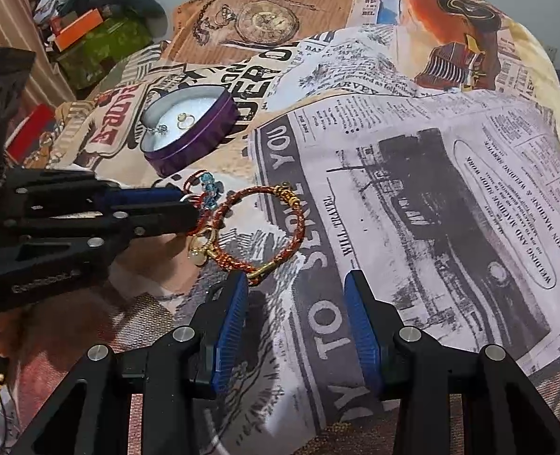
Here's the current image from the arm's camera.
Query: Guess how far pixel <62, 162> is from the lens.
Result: Close to 35.6 cm.
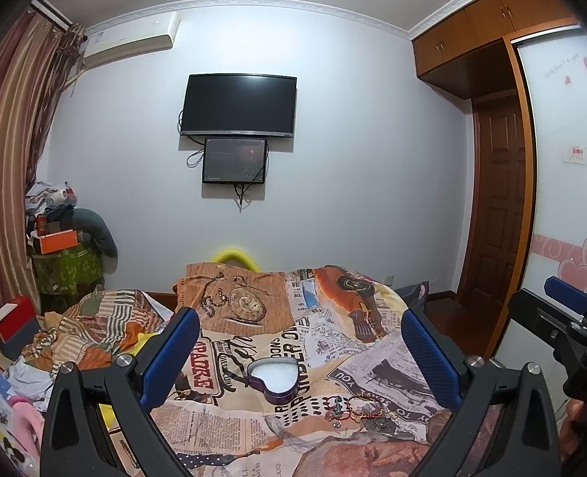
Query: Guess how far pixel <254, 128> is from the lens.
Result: Close to 139.4 cm.
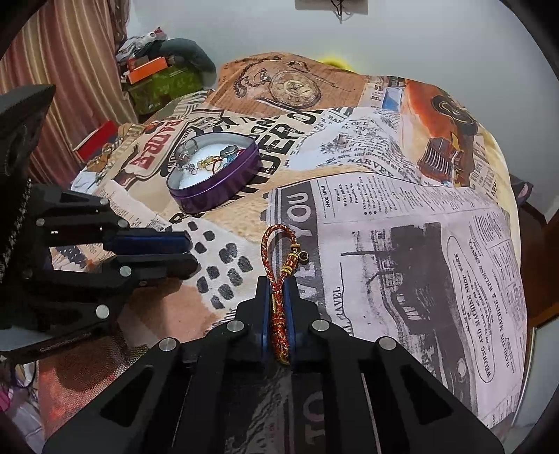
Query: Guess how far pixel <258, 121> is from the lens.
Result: Close to 27.5 cm.
